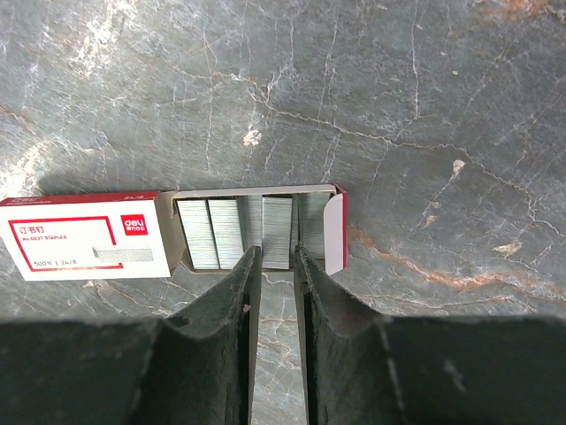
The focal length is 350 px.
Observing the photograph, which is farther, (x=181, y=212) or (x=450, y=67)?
(x=181, y=212)

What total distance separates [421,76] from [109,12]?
111 millimetres

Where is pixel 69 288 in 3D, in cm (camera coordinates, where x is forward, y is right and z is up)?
(18.7, -11.6, -4.1)

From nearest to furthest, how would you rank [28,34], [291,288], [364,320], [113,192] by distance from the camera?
[364,320]
[28,34]
[113,192]
[291,288]

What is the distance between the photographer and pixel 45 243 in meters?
0.150

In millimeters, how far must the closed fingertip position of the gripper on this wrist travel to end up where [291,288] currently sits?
32

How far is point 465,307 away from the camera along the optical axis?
169 mm

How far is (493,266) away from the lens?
15.6cm

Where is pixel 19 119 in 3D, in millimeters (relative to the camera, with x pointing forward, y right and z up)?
(141, -108, 38)

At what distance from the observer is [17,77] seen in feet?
0.436

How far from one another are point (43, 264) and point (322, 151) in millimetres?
133

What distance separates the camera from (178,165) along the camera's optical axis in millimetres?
145

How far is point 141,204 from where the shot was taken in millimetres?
141

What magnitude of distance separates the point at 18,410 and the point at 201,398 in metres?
0.024

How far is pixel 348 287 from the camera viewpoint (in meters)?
0.169

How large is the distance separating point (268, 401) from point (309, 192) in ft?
0.499

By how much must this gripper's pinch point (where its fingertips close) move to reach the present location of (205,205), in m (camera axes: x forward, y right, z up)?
(0.001, -0.031, 0.021)

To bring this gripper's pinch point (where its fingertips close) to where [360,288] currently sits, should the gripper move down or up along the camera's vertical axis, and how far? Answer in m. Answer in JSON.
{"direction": "down", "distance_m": 0.018}

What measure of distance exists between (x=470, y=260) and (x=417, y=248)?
2.5 centimetres

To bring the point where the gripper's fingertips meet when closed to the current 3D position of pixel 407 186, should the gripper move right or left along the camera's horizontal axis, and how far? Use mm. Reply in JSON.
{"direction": "right", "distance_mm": 53}

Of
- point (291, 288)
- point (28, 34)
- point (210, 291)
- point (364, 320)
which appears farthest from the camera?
point (291, 288)

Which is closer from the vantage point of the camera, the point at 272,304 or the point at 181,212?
the point at 181,212

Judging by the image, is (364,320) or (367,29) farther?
(367,29)

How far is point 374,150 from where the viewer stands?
134mm

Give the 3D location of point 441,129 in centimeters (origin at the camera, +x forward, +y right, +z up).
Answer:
(12.8, 6.0, 3.1)

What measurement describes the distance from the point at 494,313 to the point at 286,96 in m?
0.145

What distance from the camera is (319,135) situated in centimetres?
13.3
